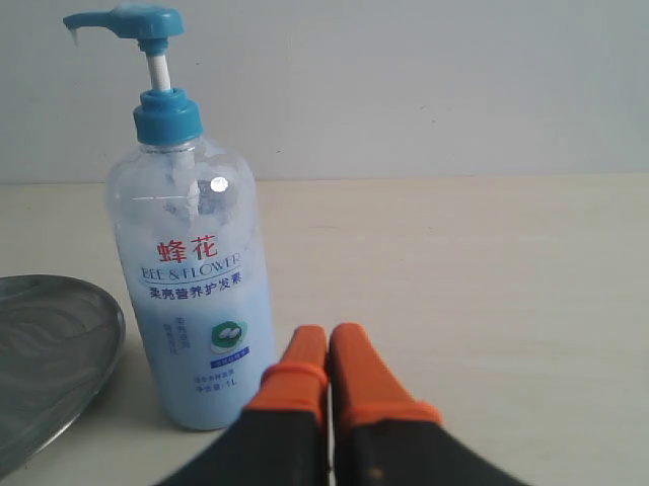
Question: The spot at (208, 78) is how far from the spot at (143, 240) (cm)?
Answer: 43.6 centimetres.

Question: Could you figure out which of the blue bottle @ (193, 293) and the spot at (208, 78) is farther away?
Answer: The spot at (208, 78).

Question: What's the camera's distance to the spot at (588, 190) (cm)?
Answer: 63.5 centimetres.

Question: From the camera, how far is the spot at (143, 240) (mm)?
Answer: 273 millimetres.

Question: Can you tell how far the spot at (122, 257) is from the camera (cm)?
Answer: 29.0 centimetres.

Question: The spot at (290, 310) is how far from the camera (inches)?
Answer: 18.0 inches.

